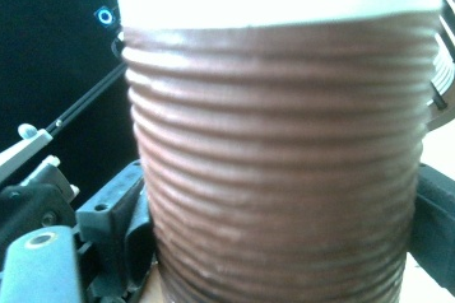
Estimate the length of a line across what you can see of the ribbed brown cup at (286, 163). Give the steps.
Physical span ≈ 6.4 cm
Endpoints: (144, 171), (418, 156)
Span in pixels = √((418 - 144)² + (171 - 156)²) = 274 px
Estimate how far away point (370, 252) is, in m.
0.06
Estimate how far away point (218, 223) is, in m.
0.06
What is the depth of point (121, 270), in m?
0.07
